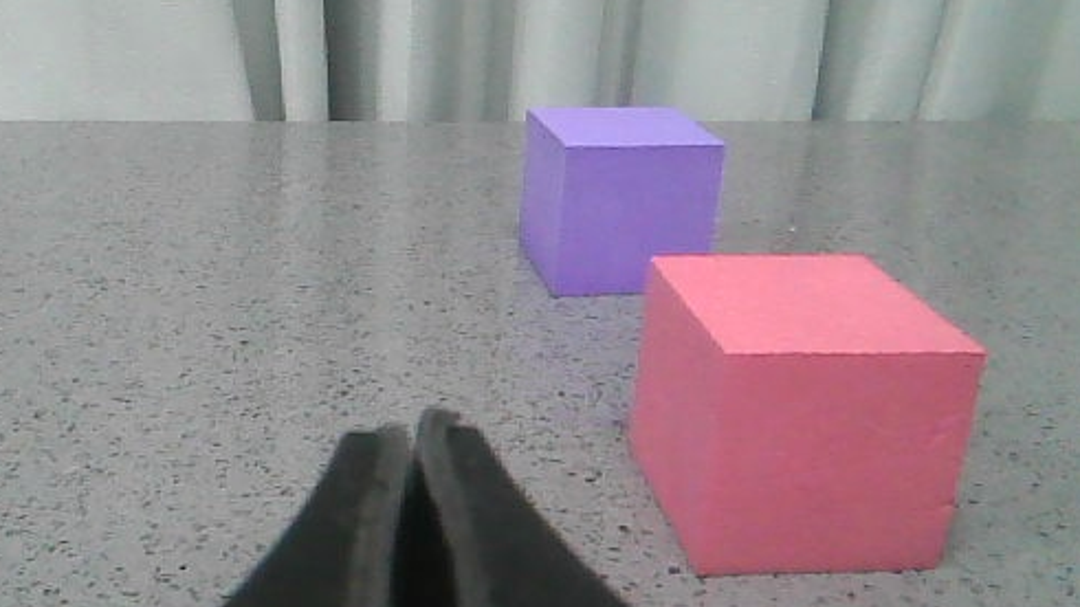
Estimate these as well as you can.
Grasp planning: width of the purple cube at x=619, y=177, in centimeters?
Around 7.9 cm, I'd say.

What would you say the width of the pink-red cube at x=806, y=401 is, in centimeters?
It's about 8.5 cm across.

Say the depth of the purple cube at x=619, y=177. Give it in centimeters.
The purple cube at x=619, y=177 sits about 39.7 cm away.

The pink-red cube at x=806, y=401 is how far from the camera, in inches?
Looks like 9.5 in.

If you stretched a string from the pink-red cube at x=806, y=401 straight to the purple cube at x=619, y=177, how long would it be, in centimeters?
16.6 cm

